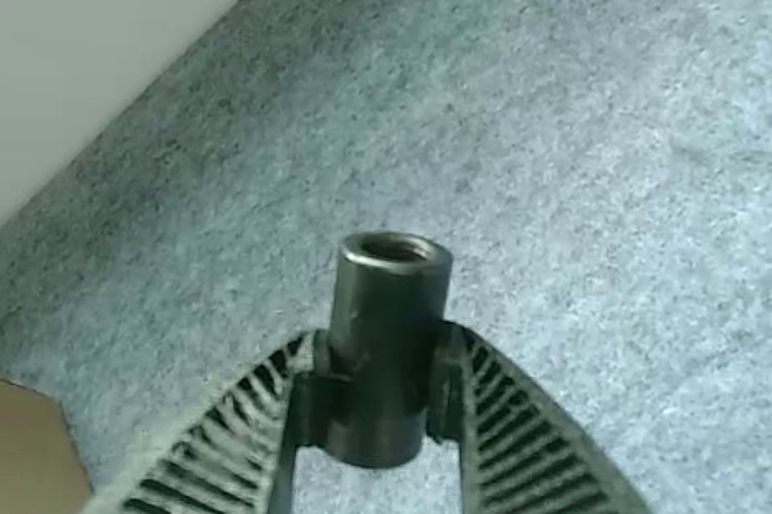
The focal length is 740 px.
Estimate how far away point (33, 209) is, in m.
0.395
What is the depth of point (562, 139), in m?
0.246
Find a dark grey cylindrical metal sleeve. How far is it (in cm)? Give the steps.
Pixel: (394, 275)
Edges: (366, 467), (398, 234)
Span in the image = √((398 − 366)² + (467 − 234)²) = 235 px
Physical span ≈ 3.7 cm
Depth = focal length × physical span / span in the image = 740 × 3.7 / 235 = 11.7 cm
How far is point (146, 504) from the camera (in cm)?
8.5
